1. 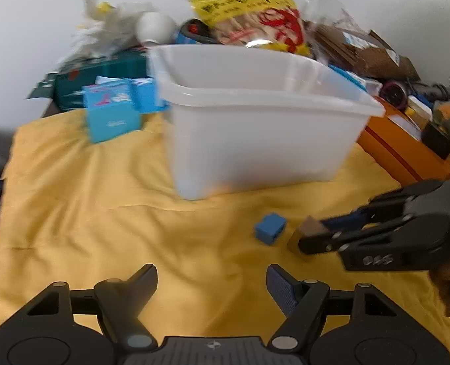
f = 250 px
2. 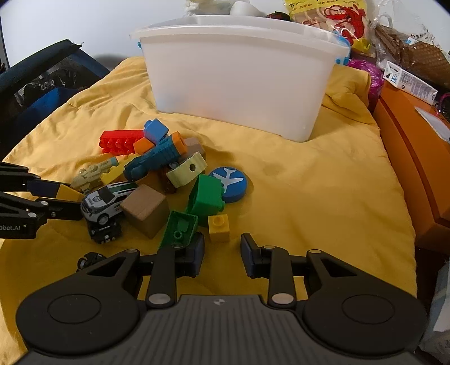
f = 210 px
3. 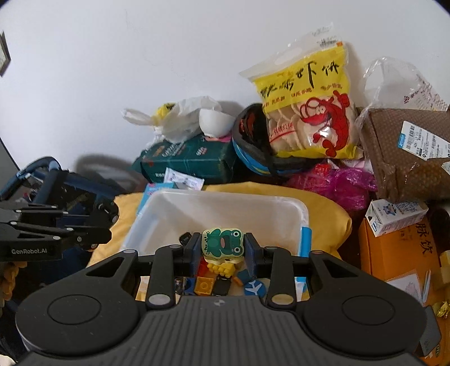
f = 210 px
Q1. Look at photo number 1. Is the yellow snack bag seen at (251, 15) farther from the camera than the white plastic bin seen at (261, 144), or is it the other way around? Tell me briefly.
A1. The yellow snack bag lies farther out.

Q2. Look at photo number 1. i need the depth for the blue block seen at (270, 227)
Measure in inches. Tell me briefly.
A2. Approximately 9.6 inches.

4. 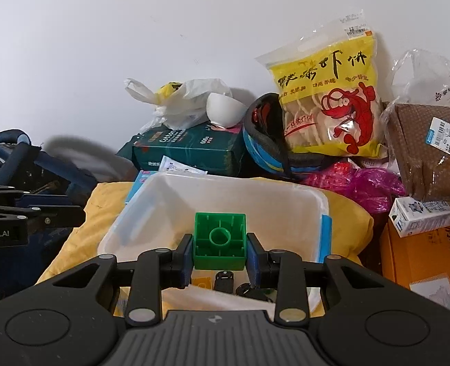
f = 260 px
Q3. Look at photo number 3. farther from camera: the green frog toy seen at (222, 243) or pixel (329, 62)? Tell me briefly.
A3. The more distant is pixel (329, 62).

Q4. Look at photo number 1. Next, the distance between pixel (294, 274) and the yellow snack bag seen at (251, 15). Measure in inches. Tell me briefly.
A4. The distance is about 21.6 inches.

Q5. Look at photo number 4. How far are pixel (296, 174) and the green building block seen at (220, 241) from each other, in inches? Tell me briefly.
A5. About 16.5 inches.

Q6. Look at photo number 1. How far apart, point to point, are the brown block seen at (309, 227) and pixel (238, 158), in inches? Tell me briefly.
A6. My estimate is 3.9 inches.

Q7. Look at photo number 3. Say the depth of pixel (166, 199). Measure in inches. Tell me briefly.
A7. 14.9 inches from the camera.

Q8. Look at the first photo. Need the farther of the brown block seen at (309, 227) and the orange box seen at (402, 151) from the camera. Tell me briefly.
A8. The orange box is further.

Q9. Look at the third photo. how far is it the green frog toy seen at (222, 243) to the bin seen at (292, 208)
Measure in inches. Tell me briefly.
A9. Around 7.9 inches, point to point.

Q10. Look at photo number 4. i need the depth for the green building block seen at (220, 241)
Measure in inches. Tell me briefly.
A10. About 5.2 inches from the camera.

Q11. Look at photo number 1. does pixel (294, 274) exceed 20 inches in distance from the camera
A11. No

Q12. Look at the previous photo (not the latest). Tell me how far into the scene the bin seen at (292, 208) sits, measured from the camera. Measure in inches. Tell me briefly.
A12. 11.7 inches or so.

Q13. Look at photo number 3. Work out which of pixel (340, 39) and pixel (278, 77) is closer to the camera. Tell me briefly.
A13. Pixel (340, 39) is closer.

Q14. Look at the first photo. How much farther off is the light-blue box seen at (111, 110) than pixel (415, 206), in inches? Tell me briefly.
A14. Estimated 6.1 inches.

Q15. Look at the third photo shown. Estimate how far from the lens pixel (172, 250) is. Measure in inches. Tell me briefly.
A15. Estimated at 3.6 inches.

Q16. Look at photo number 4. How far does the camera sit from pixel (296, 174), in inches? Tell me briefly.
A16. The camera is 20.5 inches from pixel (296, 174).

